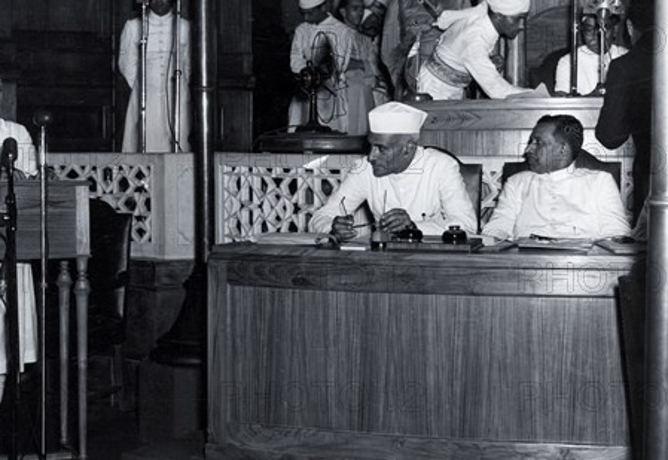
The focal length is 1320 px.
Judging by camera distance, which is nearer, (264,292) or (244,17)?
(264,292)

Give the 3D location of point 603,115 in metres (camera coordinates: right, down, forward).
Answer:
(1.40, -0.59, 6.82)

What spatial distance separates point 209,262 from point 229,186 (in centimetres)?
298

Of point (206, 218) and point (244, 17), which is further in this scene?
point (244, 17)

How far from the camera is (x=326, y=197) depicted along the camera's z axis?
7.86 meters

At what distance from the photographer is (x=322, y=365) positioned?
4823 millimetres

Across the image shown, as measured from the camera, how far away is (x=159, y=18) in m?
10.7

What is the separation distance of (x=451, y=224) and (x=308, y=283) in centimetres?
157

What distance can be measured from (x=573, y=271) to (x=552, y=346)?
27 cm

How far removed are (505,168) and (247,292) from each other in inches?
95.7

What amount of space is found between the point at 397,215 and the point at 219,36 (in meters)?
6.56

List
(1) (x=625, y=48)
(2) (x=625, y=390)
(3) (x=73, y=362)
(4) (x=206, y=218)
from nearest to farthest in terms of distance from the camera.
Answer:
(2) (x=625, y=390)
(4) (x=206, y=218)
(3) (x=73, y=362)
(1) (x=625, y=48)

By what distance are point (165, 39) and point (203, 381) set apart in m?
4.89

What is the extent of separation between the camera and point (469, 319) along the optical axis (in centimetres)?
466

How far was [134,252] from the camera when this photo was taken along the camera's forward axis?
27.9 feet

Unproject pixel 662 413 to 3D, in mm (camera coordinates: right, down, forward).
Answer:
(812, 452, 3256)

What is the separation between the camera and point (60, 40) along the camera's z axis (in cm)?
1162

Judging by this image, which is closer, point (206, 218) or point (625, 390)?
point (625, 390)

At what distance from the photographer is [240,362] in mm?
4968

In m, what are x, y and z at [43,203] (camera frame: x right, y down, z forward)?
(-1.14, -0.11, 5.22)

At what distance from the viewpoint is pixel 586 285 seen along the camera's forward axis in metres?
4.54

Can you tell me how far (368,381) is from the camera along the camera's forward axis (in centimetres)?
476

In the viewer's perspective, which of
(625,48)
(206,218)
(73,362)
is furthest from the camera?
(625,48)
